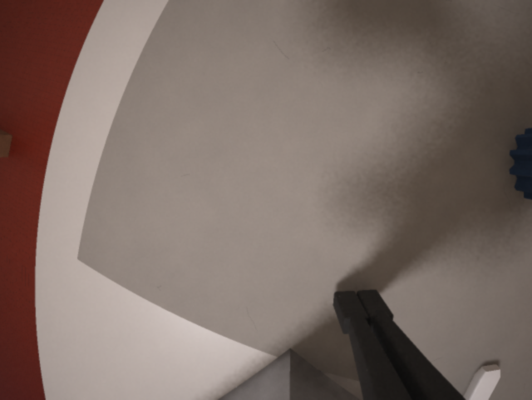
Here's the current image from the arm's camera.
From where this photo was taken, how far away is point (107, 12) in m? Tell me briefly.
Seen from the camera, point (107, 12) lies at a depth of 0.126 metres.

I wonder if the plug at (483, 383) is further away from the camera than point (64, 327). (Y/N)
N

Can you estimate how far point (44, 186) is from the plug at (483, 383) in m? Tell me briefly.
The plug at (483, 383) and point (44, 186) sit about 0.289 metres from each other.

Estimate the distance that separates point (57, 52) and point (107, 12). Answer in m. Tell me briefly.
Point (57, 52) and point (107, 12) are 1.466 metres apart.

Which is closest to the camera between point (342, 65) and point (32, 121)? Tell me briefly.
Comparing how far point (342, 65) and point (32, 121) are from the camera, the nearer is point (342, 65).

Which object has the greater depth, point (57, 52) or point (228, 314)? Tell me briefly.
Given point (57, 52) and point (228, 314), the farther one from the lens is point (57, 52).

